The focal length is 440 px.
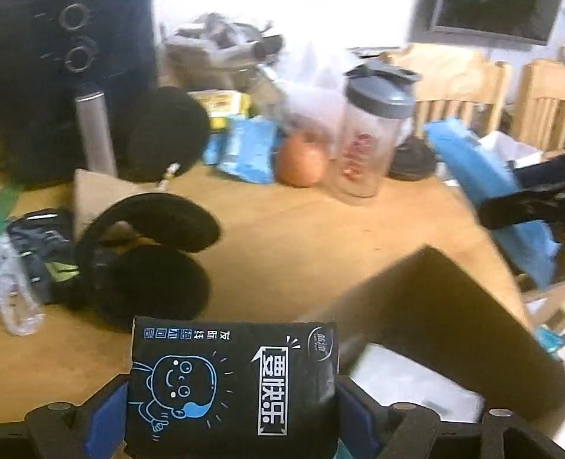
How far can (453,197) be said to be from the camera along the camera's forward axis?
0.675 metres

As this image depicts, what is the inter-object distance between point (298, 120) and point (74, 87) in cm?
33.5

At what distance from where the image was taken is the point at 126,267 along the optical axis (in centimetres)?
44.9

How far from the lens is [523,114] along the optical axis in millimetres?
1007

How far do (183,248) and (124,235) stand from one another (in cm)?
7.6

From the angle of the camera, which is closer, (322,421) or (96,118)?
(322,421)

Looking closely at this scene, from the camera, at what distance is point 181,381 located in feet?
0.414

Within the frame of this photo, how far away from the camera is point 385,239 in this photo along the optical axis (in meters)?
0.571

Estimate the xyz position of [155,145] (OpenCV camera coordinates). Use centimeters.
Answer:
(-16.0, -11.0, 54.2)

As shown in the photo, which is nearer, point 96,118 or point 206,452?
point 206,452

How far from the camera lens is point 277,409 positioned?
0.125 meters

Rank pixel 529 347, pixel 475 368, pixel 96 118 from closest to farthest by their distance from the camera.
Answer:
1. pixel 529 347
2. pixel 475 368
3. pixel 96 118

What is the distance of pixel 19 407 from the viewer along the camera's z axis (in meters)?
0.330

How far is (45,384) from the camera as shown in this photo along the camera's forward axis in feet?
1.155

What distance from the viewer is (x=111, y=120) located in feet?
1.717

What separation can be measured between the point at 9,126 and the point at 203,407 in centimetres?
50.6

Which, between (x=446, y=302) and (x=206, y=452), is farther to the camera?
(x=446, y=302)

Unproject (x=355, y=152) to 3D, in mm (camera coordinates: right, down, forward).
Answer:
(94, -99, 556)

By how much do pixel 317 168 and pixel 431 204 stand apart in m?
0.191

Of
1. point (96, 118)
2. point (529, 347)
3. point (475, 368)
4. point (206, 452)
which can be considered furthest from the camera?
point (96, 118)

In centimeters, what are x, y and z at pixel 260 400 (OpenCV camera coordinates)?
(-0.6, 5.1, 12.5)

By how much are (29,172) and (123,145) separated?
141 millimetres

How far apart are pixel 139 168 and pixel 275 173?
0.625ft
